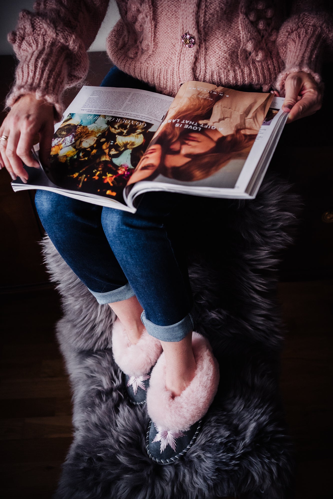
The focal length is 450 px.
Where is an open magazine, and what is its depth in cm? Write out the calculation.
Position in the image: (159, 145)
Opposite edges: (11, 183), (281, 131)
Span in pixels = √((281 − 11)² + (183 − 131)²) = 275 px
Physical span ≈ 42.5 cm
Distance from the camera = focal length × physical span / span in pixels = 450 × 42.5 / 275 = 69.5 cm
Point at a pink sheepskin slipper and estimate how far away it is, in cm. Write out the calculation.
Position in the image: (189, 397)
Opposite edges: (159, 427), (210, 347)
Span in pixels = √((210 − 159)² + (427 − 347)²) = 95 px
Physical span ≈ 16.8 cm
Distance from the camera = focal length × physical span / span in pixels = 450 × 16.8 / 95 = 79.6 cm
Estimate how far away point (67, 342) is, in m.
1.01
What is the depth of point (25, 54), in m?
0.74
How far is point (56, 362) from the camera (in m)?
1.17
